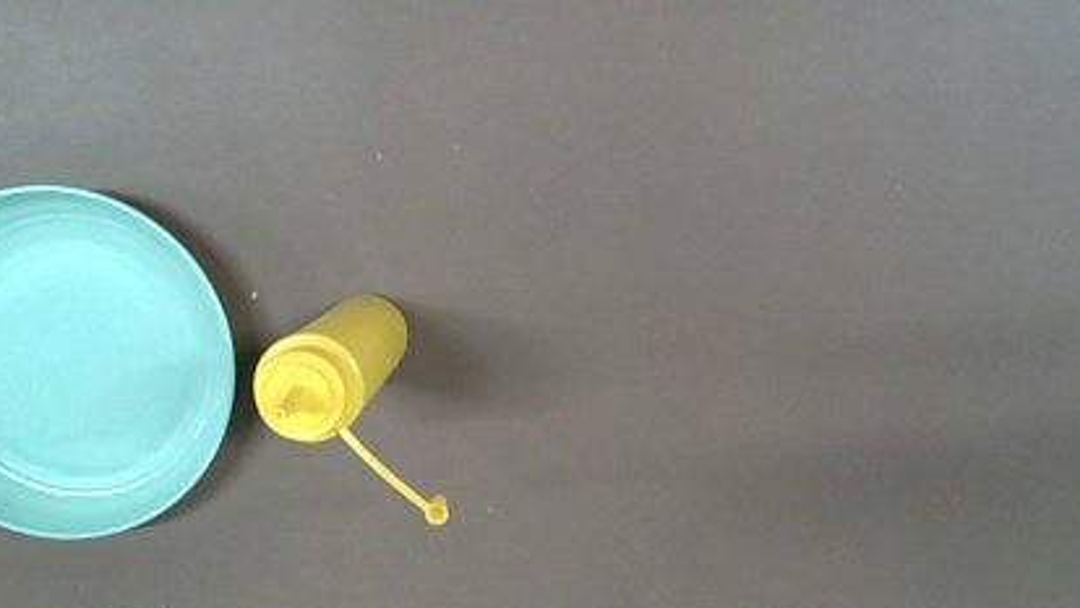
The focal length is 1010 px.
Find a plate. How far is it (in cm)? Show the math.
Position in the image: (56, 348)
Endpoints: (56, 186), (56, 536)
Size in the image = 536 − 186 = 350 px
Actual size ≈ 19.6 cm
Distance from the camera = focal length × actual size ÷ size in the image = 1010 × 19.6 ÷ 350 = 56.6 cm
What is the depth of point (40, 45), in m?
0.553
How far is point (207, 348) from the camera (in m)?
0.563
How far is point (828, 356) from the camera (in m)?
0.566
